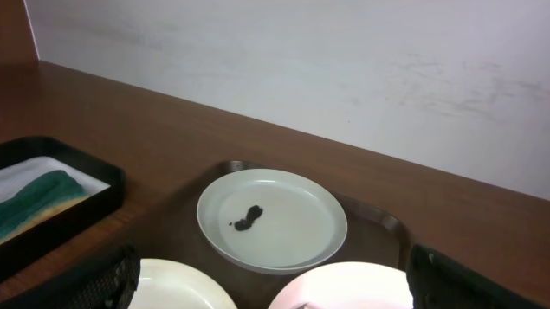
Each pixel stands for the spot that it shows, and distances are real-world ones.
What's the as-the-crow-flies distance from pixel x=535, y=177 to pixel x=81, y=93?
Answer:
99.4 centimeters.
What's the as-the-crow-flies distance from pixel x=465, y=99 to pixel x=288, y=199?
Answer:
38.6 centimeters.
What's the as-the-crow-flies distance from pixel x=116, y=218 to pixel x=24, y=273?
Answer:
9.5 centimeters.
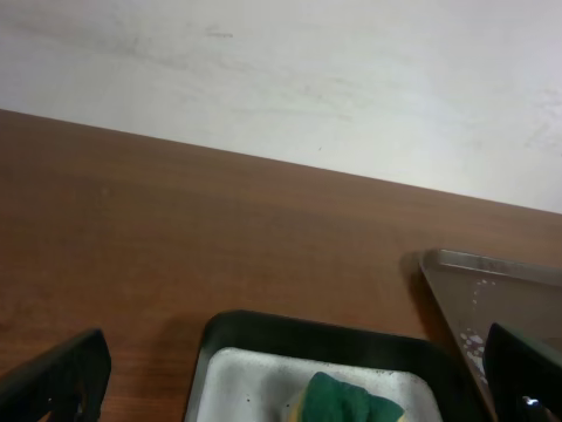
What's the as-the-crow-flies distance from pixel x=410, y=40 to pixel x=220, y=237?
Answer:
40.1 centimeters.
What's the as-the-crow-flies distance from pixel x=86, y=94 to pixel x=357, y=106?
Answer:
40.4 centimeters.
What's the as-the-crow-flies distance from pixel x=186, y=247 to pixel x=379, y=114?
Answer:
38.3 centimeters.
